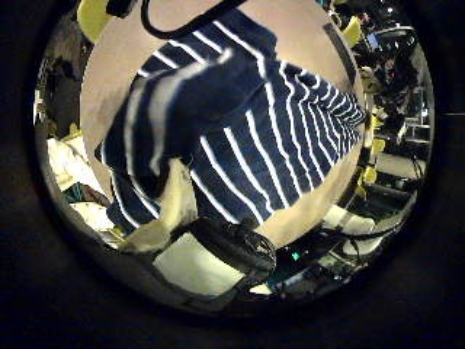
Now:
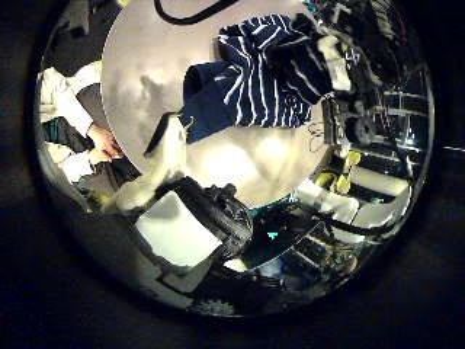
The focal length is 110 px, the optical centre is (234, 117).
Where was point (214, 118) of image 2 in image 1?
moved
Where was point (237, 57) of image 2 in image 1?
moved
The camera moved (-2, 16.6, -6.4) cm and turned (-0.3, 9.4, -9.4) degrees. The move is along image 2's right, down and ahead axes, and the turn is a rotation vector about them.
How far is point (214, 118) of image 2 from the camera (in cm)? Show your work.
In image 1: it moved, so can't triangulate
Estimated depth ≈ 14.0 cm
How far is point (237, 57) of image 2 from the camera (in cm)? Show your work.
In image 1: it moved, so can't triangulate
Estimated depth ≈ 14.6 cm
